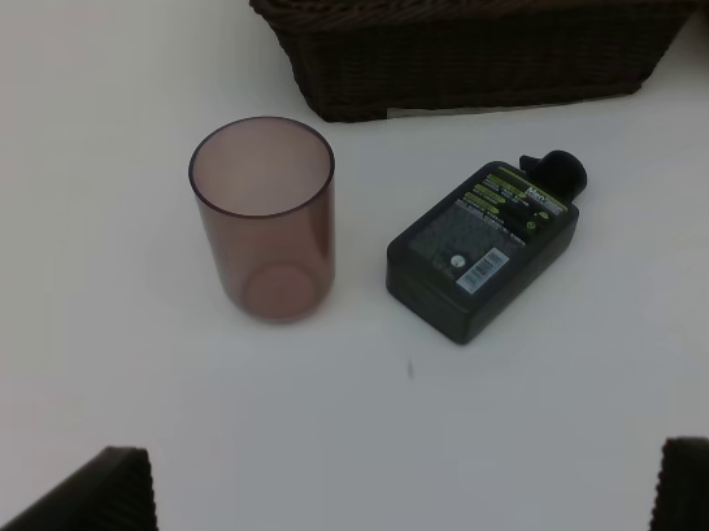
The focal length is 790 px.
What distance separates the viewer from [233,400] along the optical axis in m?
0.410

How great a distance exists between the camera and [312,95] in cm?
52.4

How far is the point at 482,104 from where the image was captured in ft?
1.792

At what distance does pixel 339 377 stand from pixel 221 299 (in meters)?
0.084

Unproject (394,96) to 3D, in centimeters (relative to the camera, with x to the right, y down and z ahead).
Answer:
(2.6, -11.3, 52.7)

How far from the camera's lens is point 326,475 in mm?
384

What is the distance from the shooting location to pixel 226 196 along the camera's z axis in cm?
41.4

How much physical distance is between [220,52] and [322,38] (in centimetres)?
14.6

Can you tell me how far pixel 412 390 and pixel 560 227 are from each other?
12.5 cm

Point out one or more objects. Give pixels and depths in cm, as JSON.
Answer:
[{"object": "flat dark-green bottle", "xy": [486, 246], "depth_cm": 43.1}, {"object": "mauve cup", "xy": [264, 217], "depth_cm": 36.1}, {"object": "dark-brown basket", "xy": [481, 51], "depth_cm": 49.8}]

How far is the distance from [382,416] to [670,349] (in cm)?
16.7

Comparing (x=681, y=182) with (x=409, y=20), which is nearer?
(x=409, y=20)

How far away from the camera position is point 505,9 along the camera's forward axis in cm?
46.1

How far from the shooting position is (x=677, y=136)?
0.544 meters

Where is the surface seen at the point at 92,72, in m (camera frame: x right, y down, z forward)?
(-0.185, -0.137, 0.571)

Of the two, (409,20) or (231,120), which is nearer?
(409,20)

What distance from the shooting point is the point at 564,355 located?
0.430 metres

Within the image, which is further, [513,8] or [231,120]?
[231,120]
